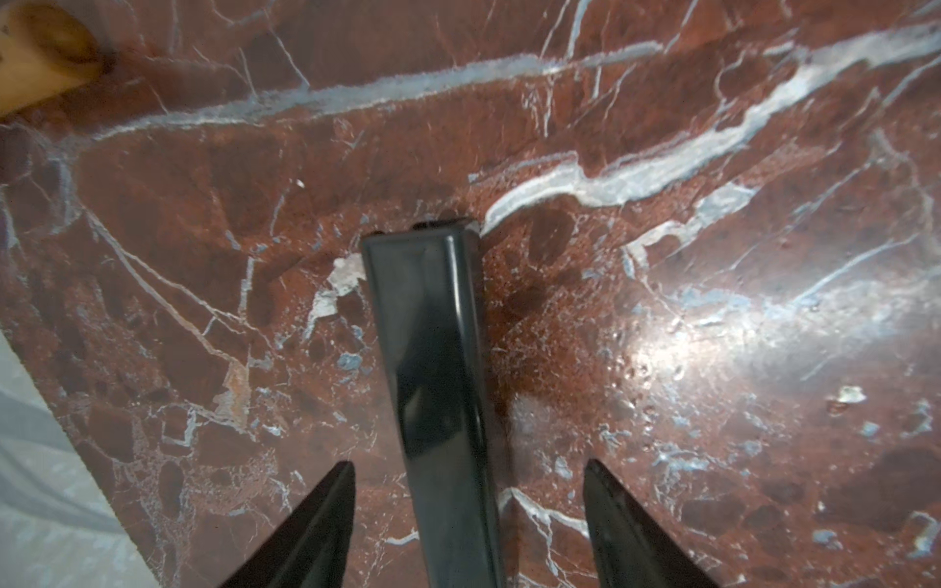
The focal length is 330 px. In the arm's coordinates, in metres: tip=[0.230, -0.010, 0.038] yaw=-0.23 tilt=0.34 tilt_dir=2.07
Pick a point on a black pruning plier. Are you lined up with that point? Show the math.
Black pruning plier: at (433, 356)
Spot straight below the gripper: (468, 477)
Offset right in the picture ≈ -0.008 m
Offset up in the picture ≈ 0.037 m
Picture right, in the arm's axes = (cos(yaw), sin(yaw)) = (cos(-0.23), sin(-0.23)) = (0.974, -0.228)
Picture up, in the arm's axes = (-sin(yaw), cos(yaw)) = (0.228, 0.974)
Move = offset right · picture right + offset up · picture up = -0.008 · (0.974, -0.228) + 0.037 · (0.228, 0.974) = (0.001, 0.038) m
New position = tip + move = (0.230, -0.010) + (0.001, 0.038) = (0.231, 0.028) m
Length of the move = √(0.001² + 0.038²) = 0.038 m
Lined up (within 0.02 m)? 0.038 ≥ 0.02, so no
